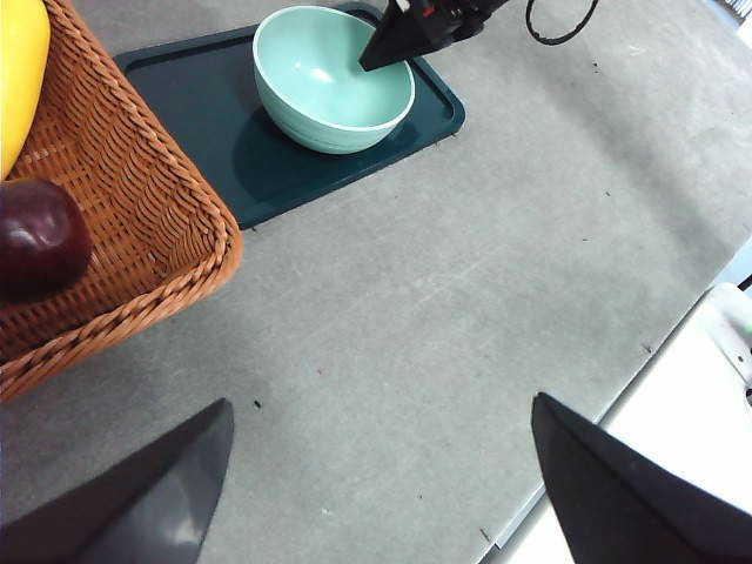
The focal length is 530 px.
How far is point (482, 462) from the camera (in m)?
0.35
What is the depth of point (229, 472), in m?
0.30
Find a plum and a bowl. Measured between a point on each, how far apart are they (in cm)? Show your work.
Plum: pixel (41, 239), depth ≈ 25.3 cm
Bowl: pixel (329, 76), depth ≈ 44.7 cm
Difference across the image ≈ 19.1 cm
Depth difference = 44.7 − 25.3 = 19.4 cm
Total distance = √(difference across the image² + depth difference²) = √(19.1² + 19.4²) = 27.2 cm
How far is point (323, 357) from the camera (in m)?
0.35
